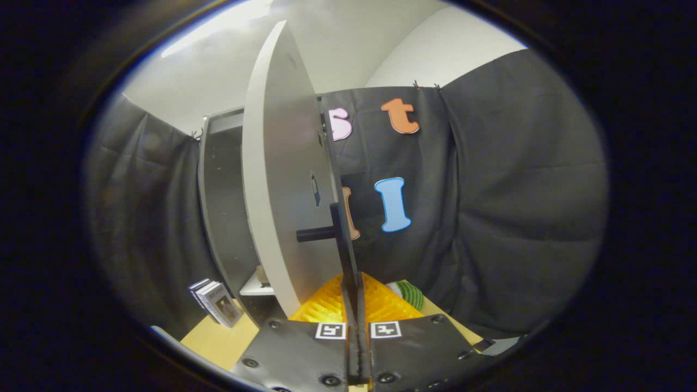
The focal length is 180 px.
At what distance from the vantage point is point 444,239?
848 millimetres

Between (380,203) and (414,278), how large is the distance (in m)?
0.539

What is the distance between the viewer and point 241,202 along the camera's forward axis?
56.0 centimetres

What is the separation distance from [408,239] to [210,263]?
1.133 metres

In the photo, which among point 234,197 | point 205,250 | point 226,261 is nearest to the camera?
point 226,261

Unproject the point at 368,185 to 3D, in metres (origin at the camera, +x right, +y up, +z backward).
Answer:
(0.073, 0.095, -0.853)

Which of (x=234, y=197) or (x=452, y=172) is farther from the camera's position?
(x=452, y=172)

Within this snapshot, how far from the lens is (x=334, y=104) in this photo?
819mm

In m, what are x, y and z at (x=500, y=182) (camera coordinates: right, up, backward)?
(0.624, 0.100, -0.560)

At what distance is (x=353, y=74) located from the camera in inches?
56.84

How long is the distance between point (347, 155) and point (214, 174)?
61.1cm

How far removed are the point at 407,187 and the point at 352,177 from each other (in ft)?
0.905

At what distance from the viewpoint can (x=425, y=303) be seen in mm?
558

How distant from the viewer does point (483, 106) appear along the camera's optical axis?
53.3 cm

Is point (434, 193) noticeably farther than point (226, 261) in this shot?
Yes

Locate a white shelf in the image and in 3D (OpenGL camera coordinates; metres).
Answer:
[252, 287], at (-0.286, -0.275, -0.397)

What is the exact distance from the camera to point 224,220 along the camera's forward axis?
0.416 meters

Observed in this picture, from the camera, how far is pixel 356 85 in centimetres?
165.9
